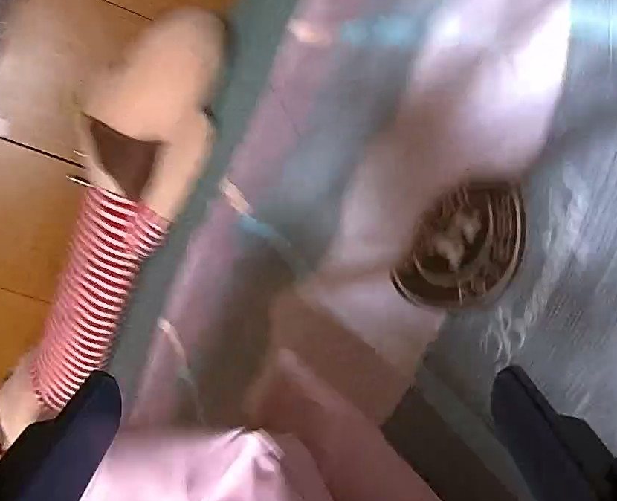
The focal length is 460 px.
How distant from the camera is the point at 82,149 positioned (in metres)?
0.714

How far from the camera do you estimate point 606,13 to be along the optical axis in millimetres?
150

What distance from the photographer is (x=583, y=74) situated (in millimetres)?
159

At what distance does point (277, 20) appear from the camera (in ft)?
1.815

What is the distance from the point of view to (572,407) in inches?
5.25

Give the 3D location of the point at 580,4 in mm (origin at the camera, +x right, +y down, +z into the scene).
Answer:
(128, -116, 165)

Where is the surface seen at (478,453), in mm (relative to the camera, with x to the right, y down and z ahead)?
(67, 80, 159)

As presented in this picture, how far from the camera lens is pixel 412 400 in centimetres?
19.7

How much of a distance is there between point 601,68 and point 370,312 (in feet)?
0.544

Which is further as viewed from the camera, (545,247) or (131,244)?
(131,244)

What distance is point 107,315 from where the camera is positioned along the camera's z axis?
2.787ft

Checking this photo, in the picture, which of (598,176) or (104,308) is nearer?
(598,176)

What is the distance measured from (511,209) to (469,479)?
113mm

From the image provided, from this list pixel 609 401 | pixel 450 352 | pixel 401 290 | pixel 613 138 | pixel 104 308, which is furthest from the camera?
pixel 104 308

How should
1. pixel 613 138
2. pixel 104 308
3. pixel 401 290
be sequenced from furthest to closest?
pixel 104 308, pixel 401 290, pixel 613 138

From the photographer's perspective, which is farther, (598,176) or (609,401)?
(598,176)

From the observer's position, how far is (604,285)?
13.6cm

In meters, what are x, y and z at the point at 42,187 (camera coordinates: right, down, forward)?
(-0.665, -0.155, 0.998)

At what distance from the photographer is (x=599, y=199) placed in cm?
14.6

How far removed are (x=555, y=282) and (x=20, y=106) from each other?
1.150 meters

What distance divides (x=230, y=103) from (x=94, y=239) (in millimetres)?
391

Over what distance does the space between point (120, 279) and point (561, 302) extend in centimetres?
81.4

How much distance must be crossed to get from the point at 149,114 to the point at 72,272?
1.181ft
